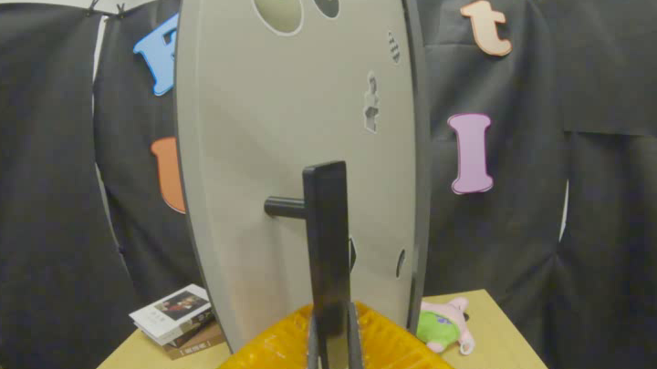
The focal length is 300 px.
For this image, determine the depth of the point at (x=587, y=189). In cm, please. Round it. Number only. 79
From where this photo was taken, how far away is the point at (x=504, y=121)? In cm, please. Round it. Number only. 92
hey which is further back, the point at (x=193, y=343) or the point at (x=163, y=178) point at (x=163, y=178)
